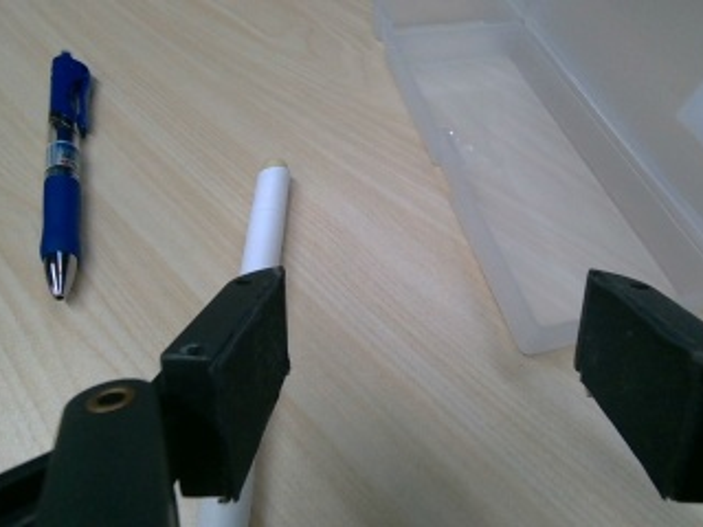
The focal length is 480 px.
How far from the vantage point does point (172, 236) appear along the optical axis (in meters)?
0.19

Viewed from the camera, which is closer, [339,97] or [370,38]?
[339,97]

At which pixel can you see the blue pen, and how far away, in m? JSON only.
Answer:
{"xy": [62, 174], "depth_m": 0.191}

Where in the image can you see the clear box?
[625,165]

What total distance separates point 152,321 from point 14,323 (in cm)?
4.5

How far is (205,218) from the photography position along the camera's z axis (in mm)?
191

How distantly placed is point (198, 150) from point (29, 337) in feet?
0.32

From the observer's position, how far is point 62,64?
234 mm

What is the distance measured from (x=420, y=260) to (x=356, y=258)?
0.02 m

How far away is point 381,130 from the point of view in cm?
22.2

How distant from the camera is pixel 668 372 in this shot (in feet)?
0.23

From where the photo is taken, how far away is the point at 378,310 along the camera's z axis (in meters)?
0.17

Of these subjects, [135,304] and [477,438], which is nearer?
[477,438]

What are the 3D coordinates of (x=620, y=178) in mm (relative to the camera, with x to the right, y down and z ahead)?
(113, -36, 192)

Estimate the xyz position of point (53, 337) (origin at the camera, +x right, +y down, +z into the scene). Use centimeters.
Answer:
(-9.7, 2.4, 16.2)

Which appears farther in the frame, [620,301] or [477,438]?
[477,438]

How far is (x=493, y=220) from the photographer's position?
0.19 meters

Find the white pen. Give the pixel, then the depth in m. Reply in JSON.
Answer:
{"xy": [262, 225], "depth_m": 0.175}

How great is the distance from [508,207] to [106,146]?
0.576ft

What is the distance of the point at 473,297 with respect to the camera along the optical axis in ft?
0.55
